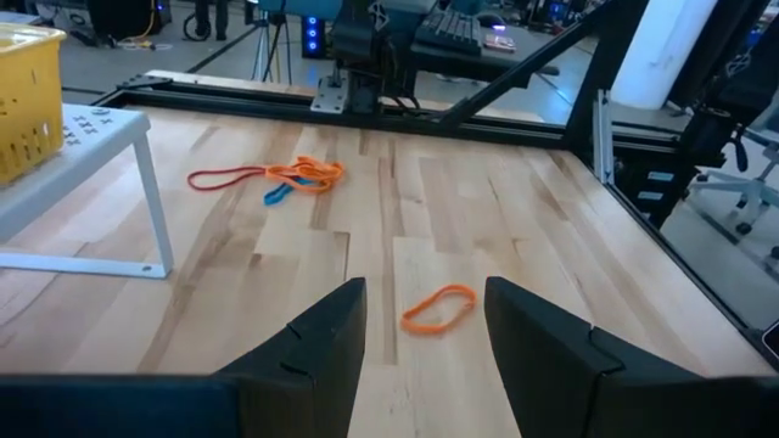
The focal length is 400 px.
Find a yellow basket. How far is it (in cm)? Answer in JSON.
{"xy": [31, 93], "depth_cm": 17.8}
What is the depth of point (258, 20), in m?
1.070
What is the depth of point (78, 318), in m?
0.283
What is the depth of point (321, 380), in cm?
6.1
